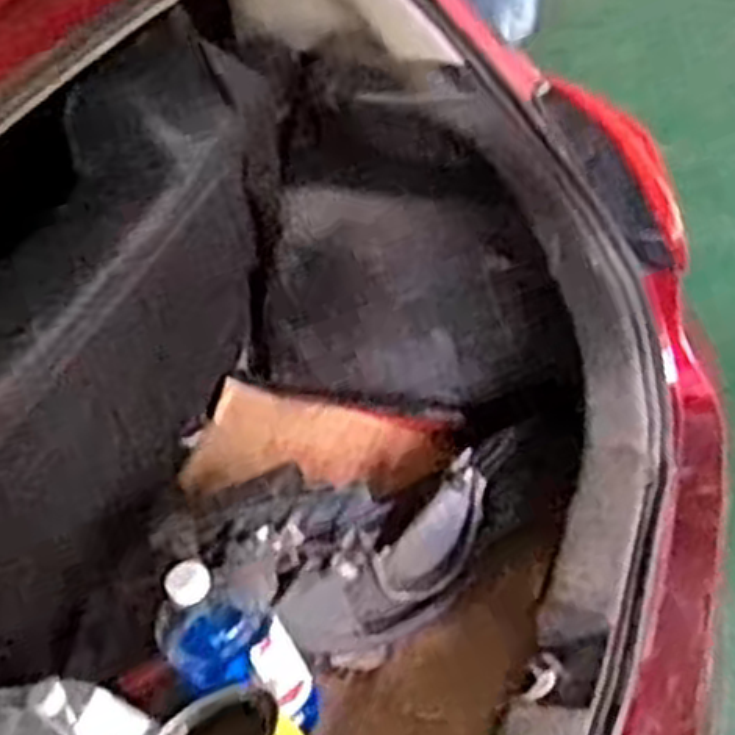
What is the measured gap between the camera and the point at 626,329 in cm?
133.5

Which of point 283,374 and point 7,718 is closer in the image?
point 7,718

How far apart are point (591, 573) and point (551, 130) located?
0.503m

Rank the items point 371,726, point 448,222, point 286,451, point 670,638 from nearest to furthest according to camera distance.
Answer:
point 670,638 < point 371,726 < point 448,222 < point 286,451

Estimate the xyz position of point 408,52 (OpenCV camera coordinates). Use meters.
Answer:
(0.048, -0.366, 1.341)

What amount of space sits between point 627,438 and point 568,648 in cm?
27.4

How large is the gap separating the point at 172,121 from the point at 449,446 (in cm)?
60.2

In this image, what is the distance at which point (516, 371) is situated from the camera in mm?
1550

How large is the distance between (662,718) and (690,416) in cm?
41.5

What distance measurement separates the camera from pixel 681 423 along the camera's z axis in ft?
4.623

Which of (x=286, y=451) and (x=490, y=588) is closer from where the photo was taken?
(x=490, y=588)

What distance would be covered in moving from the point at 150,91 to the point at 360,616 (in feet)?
2.072

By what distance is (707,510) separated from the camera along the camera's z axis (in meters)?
1.332

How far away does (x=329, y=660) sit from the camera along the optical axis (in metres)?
1.379

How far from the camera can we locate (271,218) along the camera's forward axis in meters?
1.577

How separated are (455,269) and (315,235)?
8.85 inches

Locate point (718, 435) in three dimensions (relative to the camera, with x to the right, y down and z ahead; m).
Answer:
(0.430, 0.084, 1.399)

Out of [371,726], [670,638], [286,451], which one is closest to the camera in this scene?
[670,638]

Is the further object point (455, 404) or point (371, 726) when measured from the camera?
point (455, 404)

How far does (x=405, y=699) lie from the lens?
1351 mm

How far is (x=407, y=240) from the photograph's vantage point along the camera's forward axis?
1.567 meters

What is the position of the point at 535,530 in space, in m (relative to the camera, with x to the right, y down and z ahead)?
(0.203, 0.195, 1.404)

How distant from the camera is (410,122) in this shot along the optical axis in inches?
55.58
